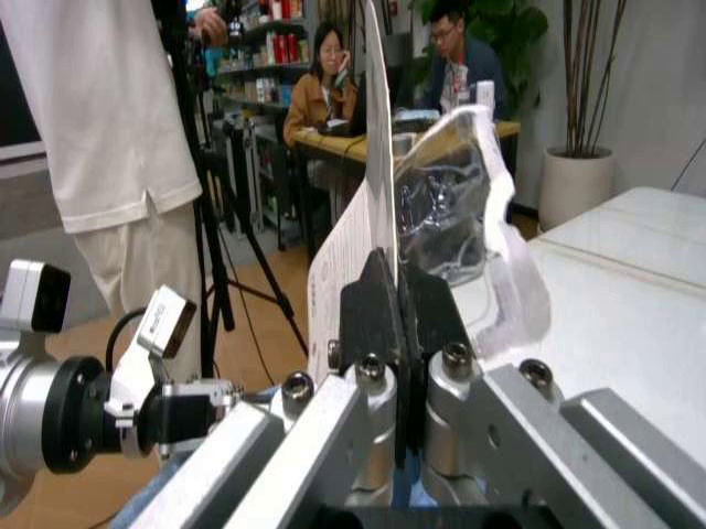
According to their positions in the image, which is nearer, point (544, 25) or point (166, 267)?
point (166, 267)

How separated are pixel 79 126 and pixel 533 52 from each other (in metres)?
2.82

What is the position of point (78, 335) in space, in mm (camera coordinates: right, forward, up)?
(-1641, 2151, -305)

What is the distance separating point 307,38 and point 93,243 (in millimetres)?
2284

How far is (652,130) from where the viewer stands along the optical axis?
6.817 ft

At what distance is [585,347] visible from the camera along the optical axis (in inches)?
16.91

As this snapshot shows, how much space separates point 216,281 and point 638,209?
3.502 feet

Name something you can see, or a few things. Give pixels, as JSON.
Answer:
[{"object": "sheets", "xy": [350, 237]}]

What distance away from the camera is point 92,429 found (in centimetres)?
28.4

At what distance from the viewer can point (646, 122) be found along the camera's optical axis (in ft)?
6.88

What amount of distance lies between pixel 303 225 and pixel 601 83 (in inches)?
76.85

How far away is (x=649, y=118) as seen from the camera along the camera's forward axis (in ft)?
6.83

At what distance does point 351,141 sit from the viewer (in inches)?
68.69

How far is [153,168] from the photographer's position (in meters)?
0.79

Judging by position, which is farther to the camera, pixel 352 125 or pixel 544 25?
pixel 544 25

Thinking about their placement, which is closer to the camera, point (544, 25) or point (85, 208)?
point (85, 208)

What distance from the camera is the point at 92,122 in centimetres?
73.6

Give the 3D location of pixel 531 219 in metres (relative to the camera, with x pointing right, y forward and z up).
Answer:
(1.421, 2.785, 0.285)
